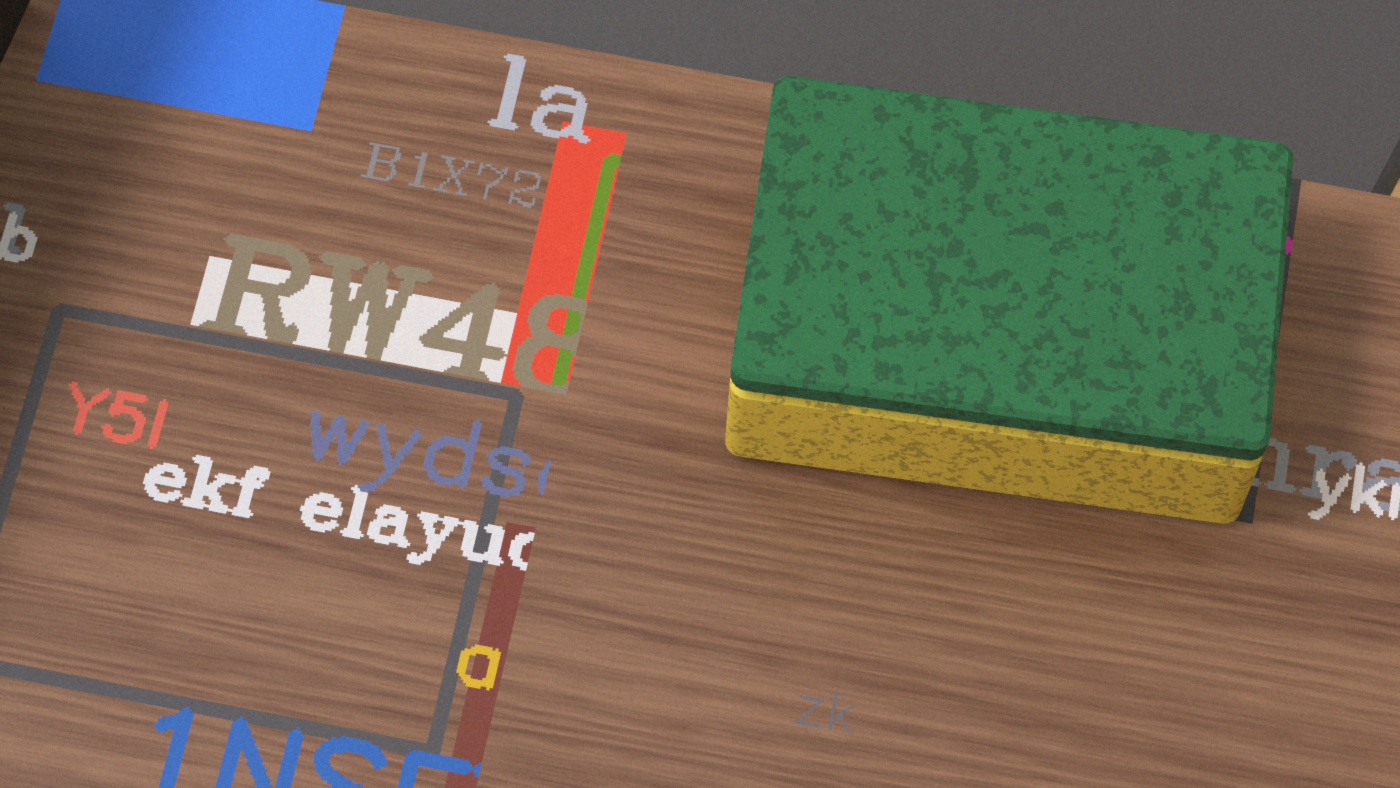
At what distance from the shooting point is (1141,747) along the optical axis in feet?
1.95

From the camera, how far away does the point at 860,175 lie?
23.54 inches

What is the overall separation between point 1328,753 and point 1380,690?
1.4cm

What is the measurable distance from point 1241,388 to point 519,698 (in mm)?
124

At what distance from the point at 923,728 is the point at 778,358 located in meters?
0.06

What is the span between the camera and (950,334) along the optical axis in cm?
58.6

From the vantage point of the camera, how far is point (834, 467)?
0.61 metres

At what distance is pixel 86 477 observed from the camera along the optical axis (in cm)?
60.8

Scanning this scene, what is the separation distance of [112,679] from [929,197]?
15.1 centimetres

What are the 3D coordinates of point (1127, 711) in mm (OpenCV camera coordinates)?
(68, 51, 596)

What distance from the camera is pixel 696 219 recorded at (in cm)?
63.1

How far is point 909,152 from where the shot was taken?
600 millimetres

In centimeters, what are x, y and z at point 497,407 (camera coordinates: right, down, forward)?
(-3.3, 0.2, 61.5)

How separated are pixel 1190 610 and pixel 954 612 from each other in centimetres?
3.8

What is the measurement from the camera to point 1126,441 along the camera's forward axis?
584 mm

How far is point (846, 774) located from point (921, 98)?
0.361 feet

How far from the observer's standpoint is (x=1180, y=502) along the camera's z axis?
1.976 feet

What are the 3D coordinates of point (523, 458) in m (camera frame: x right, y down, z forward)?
(-0.029, 0.011, 0.611)
